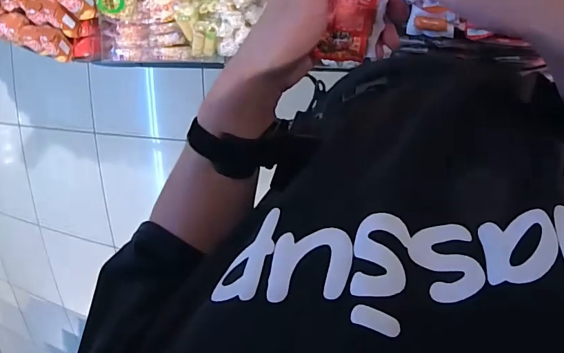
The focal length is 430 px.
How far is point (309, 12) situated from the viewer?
0.275m

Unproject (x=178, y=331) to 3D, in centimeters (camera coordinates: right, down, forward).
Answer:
(-6.4, 9.6, 24.4)

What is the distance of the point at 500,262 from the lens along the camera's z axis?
203 mm

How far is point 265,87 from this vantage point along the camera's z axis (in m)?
0.316

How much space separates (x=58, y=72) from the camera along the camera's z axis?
179.0 centimetres

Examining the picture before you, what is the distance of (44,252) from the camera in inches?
85.97

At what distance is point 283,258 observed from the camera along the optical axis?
24.3 centimetres

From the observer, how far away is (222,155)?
338 millimetres

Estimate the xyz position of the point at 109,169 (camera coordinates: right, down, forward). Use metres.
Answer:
(-0.827, -0.009, 1.923)

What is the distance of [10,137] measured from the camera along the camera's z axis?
6.819ft

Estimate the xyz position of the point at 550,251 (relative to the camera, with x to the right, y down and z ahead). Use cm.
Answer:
(14.3, 4.7, 19.6)

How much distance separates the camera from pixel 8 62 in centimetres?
183.4
